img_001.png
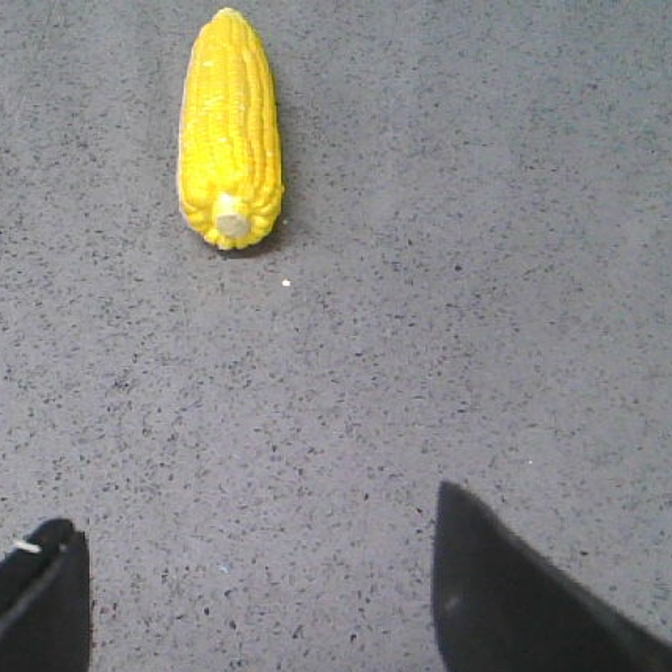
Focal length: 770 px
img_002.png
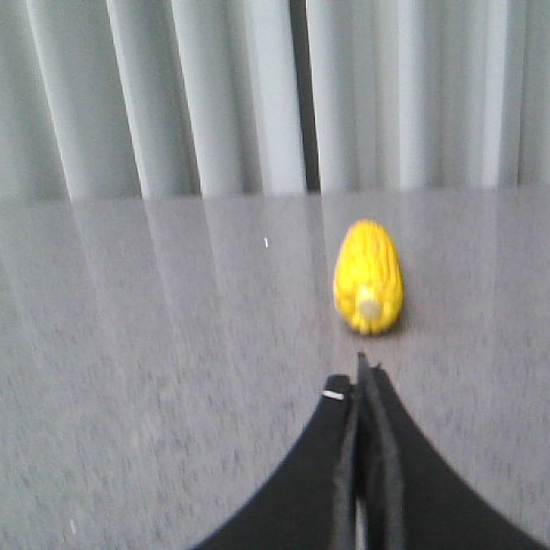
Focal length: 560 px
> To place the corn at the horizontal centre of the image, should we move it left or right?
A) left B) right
A) left
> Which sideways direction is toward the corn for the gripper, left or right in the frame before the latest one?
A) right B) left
B) left
